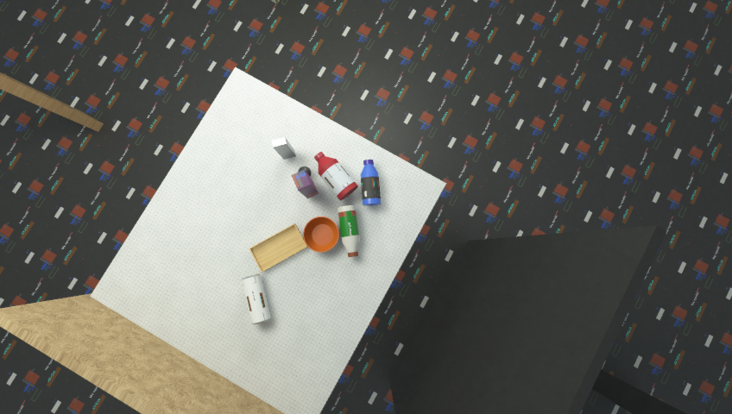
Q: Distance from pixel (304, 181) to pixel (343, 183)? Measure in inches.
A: approximately 5 inches
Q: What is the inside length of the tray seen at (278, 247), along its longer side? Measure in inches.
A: approximately 6 inches
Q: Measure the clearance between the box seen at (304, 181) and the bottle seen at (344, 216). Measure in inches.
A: approximately 3 inches
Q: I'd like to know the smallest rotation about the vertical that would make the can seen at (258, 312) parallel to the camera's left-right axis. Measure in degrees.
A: approximately 75 deg
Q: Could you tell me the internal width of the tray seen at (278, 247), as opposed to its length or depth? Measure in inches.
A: approximately 3 inches
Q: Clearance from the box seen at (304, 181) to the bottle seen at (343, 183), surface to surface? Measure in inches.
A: approximately 1 inch
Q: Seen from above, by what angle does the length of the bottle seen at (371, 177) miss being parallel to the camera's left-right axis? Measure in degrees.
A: approximately 86 deg
